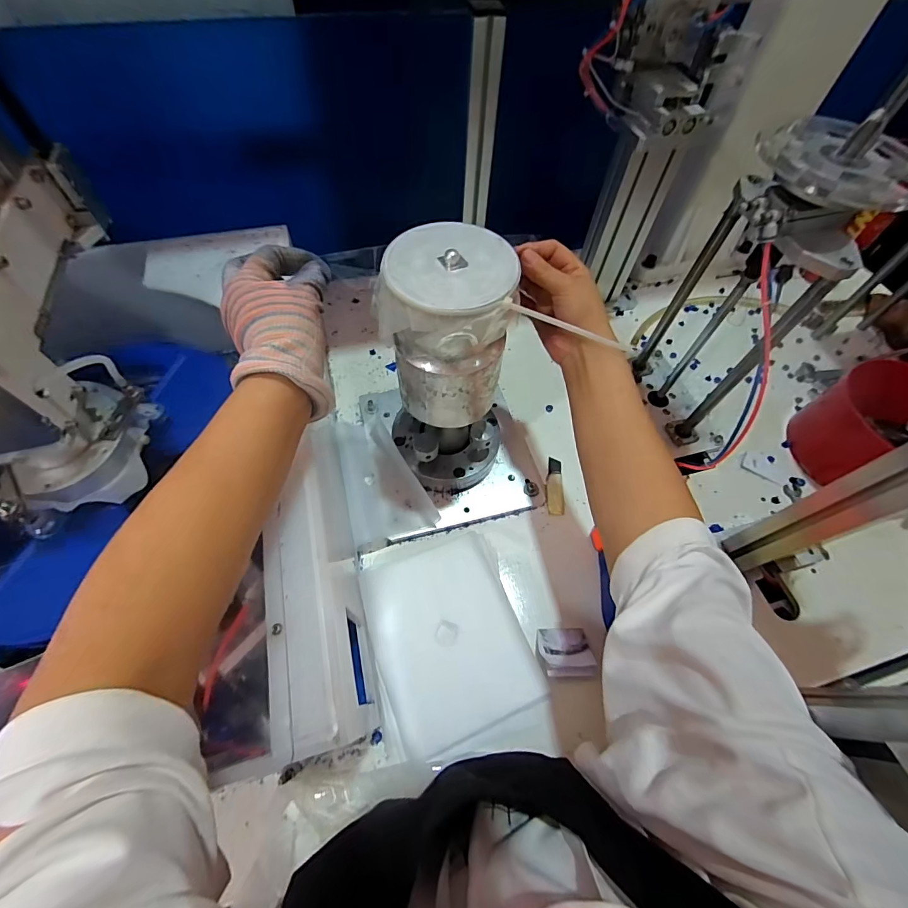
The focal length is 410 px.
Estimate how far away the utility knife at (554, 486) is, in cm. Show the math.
Edge pixels: (550, 457), (556, 516)
True size across the view ≈ 7.9 cm
Size in pixels = √((556 - 550)² + (516 - 457)²) = 59 px
Depth = focal length · true size / size in pixels = 410 · 7.9 / 59 = 54.9 cm
